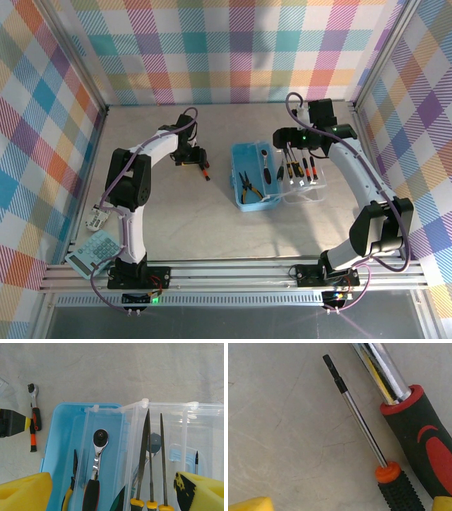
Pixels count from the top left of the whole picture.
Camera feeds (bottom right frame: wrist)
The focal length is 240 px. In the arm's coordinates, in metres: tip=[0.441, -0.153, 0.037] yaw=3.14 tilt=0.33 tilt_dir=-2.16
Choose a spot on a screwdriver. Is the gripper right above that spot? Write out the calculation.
Screwdriver: at (386, 472)
Where the gripper would land: (346, 493)
Error right in the picture ~ 0.015 m
Error up in the picture ~ 0.012 m
Picture right, in the arm's axes = (cos(yaw), sin(yaw)) = (cos(3.14), sin(3.14)) = (-1.000, 0.002)
Picture up, in the arm's axes = (-sin(yaw), cos(yaw)) = (-0.002, -1.000)
Move = error right * picture right + error up * picture up = 0.015 * (-1.000, 0.002) + 0.012 * (-0.002, -1.000) = (-0.015, -0.012) m
Target = tip + move = (0.441, -0.153) + (-0.015, -0.012) = (0.426, -0.165) m
Distance to move = sqrt((-0.015)**2 + (-0.012)**2) = 0.019 m
Lined up (within 0.02 m)? 0.019 < 0.02, so yes
